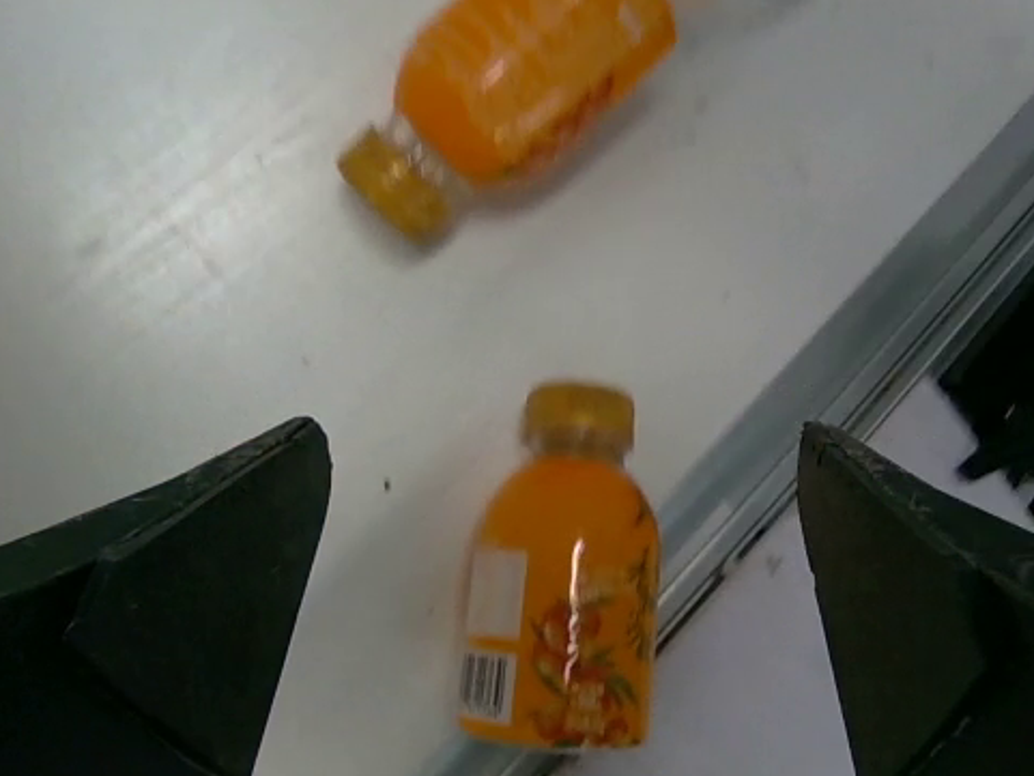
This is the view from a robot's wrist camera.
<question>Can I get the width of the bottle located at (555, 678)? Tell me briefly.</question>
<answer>About 6.3 cm across.</answer>
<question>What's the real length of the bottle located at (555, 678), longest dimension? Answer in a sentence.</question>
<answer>I'd guess 11.6 cm.</answer>
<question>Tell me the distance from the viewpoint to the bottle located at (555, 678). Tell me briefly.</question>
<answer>25.2 cm or so.</answer>
